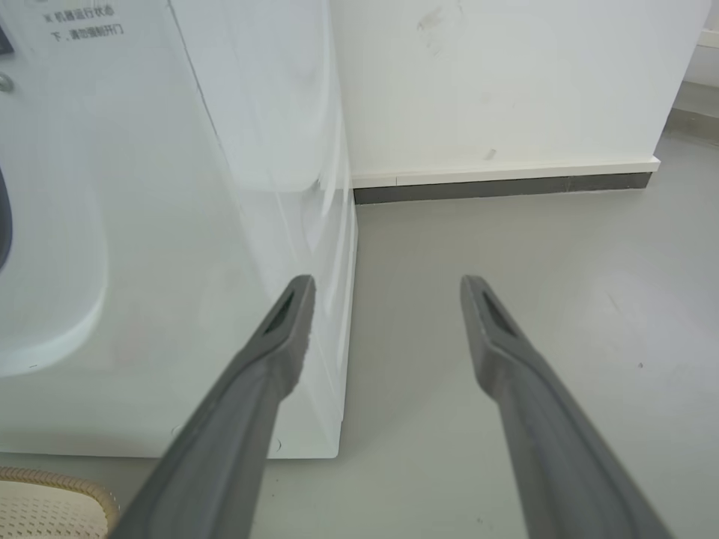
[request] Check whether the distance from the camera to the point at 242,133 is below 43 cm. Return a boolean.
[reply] true
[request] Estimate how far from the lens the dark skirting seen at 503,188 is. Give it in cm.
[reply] 84.2 cm
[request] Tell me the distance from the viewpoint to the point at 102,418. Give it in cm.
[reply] 38.6 cm
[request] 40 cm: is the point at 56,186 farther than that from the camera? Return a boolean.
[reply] false
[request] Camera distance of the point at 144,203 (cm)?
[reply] 19.8 cm
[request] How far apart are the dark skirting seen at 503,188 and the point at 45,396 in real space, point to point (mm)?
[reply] 859 mm
